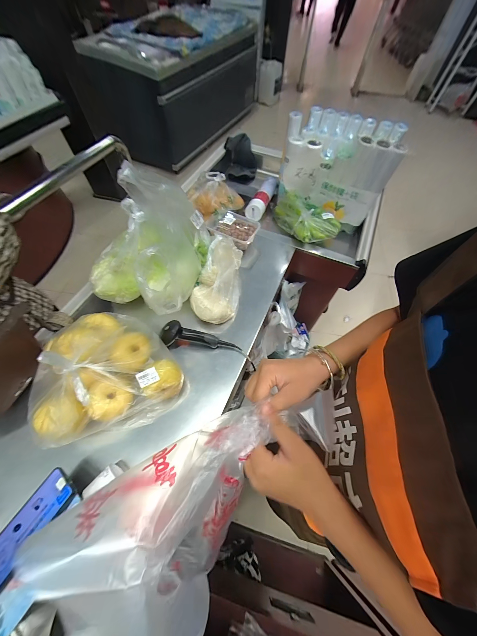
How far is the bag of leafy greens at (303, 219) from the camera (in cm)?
82.7
